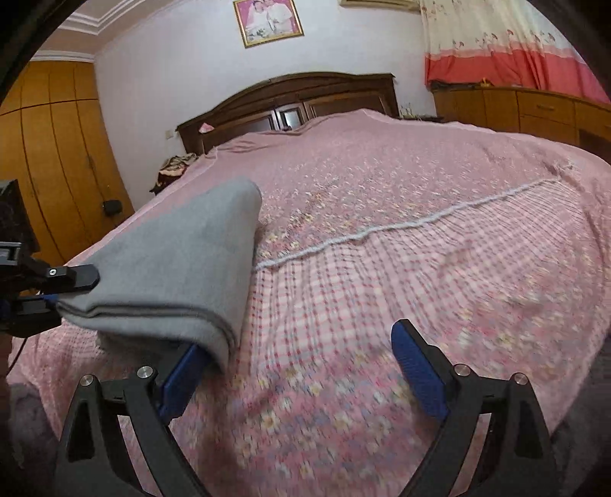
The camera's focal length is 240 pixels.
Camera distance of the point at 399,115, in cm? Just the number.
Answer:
214.0
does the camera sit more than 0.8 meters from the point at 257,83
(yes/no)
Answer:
yes
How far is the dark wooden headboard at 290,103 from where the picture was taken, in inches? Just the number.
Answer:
77.4
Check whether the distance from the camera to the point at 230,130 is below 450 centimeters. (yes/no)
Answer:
yes
